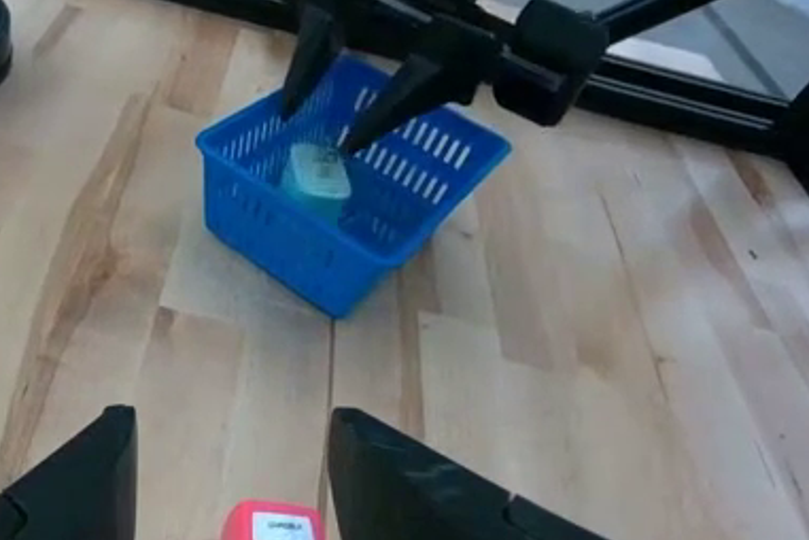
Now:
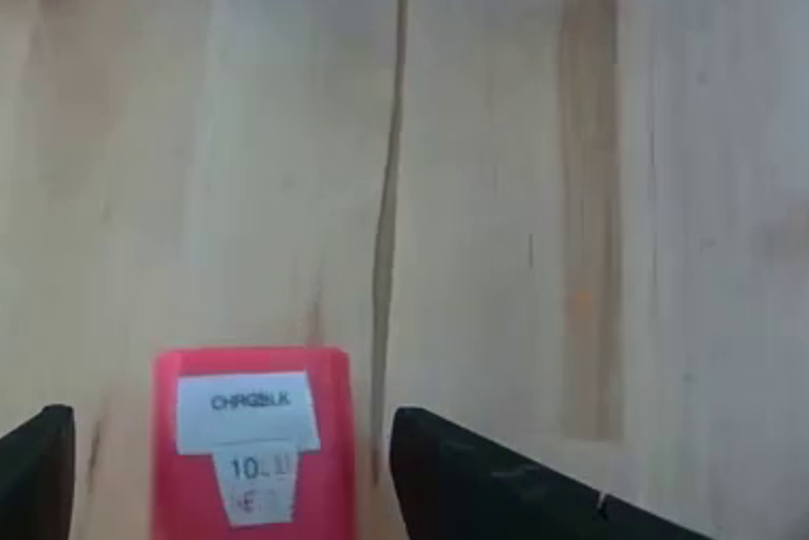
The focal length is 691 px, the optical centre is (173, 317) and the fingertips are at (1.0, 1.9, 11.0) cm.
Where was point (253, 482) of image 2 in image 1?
out of view
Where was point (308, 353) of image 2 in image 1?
[309, 510]
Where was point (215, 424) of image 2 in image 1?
[269, 533]
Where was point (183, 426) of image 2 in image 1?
[255, 532]
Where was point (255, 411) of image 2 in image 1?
[287, 530]
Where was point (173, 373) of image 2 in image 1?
[249, 509]
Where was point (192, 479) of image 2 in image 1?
out of view
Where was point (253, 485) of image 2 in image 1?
out of view
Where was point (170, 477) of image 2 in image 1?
out of view
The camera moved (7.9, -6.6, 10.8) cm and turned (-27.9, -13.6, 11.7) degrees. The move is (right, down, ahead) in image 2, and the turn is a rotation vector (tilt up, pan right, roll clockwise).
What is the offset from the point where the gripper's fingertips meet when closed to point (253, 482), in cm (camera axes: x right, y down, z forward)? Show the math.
Same point in image 1: out of view, so can't triangulate
Depth by eye ≈ 9.8 cm
Right of the camera = (x - centre x) · depth / focal length = (253 - 173) · 9.8 / 691 = 1.1 cm
Down from the camera = (y - centre y) · depth / focal length = (482 - 317) · 9.8 / 691 = 2.3 cm
From the fingertips = (right, down, depth) - fingertips = (1.1, 2.3, 9.8) - (1.0, 1.9, 11.0) = (0.1, 0.4, -1.2) cm
Between the fingers? yes
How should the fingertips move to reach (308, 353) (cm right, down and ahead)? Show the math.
Same point in image 1: (309, 510)
Lens distortion: small
Without the rotation = (309, 510) rotated by (27.9, 13.6, -11.7) degrees = (496, 116)
Disparity in y = 116 - 353 = -237 px
Pixels from centre = 116 - 317 = -201 px
Depth = (focal length · move down - pixels from centre · move ahead) / disparity = (691 · (-6.6) - (-201) · 10.8) / (-237) = (-4560.6 - (-2170.8)) / (-237) = -2389.8 / (-237) = 10.1 cm
Right of the camera = (x - centre x) · depth / focal length = (308 - 173) · 10.1 / 691 = 2.0 cm
Down from the camera = (y - centre y) · depth / focal length = (353 - 317) · 10.1 / 691 = 0.5 cm
From the fingertips = (right, down, depth) - fingertips = (2.0, 0.5, 10.1) - (1.0, 1.9, 11.0) = (1.0, -1.4, -0.9) cm
Between the fingers? maybe
